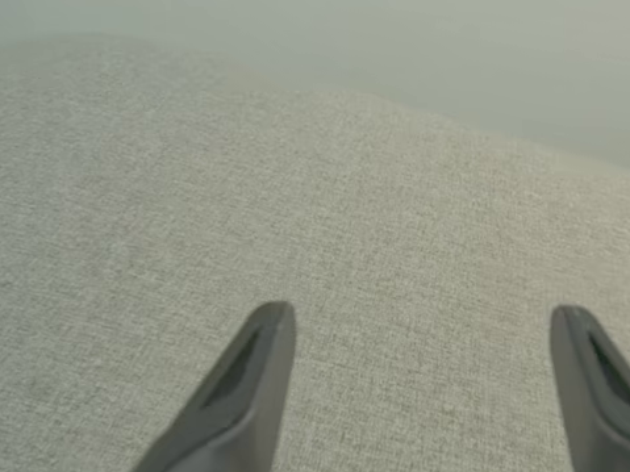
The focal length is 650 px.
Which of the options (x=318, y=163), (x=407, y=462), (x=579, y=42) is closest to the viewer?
(x=407, y=462)

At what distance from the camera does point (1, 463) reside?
190 mm

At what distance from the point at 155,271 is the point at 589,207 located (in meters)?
0.25

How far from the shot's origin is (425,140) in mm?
407

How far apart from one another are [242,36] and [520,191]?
0.52 m

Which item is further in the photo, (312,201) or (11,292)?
(312,201)

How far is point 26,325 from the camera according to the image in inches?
9.13

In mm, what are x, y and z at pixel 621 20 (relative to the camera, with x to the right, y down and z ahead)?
(328, -232, 663)

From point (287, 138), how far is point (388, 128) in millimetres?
75

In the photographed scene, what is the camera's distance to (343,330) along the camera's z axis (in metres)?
0.25

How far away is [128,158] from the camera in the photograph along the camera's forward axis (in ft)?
1.09

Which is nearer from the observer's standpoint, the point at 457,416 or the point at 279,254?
the point at 457,416

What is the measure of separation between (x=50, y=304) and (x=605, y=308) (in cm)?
23.1

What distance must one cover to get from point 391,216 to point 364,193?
2.2 centimetres

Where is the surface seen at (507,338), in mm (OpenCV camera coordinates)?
(80, 42, 253)

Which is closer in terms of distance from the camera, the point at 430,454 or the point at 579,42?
the point at 430,454

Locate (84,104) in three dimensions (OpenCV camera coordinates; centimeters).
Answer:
(-12.6, -7.3, 38.1)

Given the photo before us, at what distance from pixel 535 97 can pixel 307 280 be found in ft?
1.83

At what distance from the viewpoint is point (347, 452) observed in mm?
203

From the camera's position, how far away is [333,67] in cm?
77.7

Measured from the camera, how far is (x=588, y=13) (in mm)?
668

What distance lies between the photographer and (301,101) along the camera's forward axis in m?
0.43

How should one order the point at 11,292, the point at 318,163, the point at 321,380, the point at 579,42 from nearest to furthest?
the point at 321,380 → the point at 11,292 → the point at 318,163 → the point at 579,42
